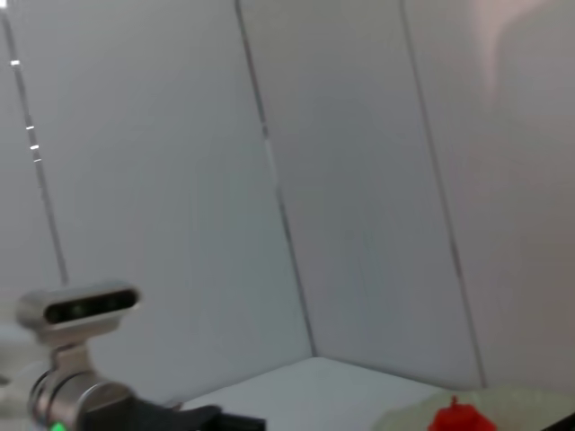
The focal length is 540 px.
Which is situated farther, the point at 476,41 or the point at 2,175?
the point at 2,175

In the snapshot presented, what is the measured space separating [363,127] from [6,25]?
1.879 ft

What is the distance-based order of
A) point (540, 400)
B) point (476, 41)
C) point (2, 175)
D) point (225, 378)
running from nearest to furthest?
point (540, 400)
point (476, 41)
point (2, 175)
point (225, 378)

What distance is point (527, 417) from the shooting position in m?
0.538

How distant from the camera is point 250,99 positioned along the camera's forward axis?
1.015 meters

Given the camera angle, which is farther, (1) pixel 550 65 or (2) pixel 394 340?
(2) pixel 394 340

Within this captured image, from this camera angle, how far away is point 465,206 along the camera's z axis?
26.48 inches

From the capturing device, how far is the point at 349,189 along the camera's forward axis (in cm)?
85.5

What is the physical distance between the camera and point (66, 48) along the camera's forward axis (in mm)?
879

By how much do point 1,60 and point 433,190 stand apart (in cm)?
67.5

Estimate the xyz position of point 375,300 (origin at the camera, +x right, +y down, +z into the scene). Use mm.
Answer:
(129, 131, 854)

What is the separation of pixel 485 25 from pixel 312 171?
1.296ft

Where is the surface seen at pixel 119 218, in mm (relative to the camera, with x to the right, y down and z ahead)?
(-285, 3, 892)

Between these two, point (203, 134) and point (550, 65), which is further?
point (203, 134)

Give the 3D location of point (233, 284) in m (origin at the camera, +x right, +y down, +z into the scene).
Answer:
(-0.108, 0.121, 0.970)

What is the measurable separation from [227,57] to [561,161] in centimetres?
63.8

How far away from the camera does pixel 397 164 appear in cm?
75.7

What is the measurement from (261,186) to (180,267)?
21.2 cm

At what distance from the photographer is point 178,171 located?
942 millimetres

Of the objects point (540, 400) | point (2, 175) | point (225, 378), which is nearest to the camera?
point (540, 400)

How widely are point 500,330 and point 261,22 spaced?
2.147ft

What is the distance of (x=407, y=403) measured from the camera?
72.2 cm

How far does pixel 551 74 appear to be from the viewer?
0.552 meters
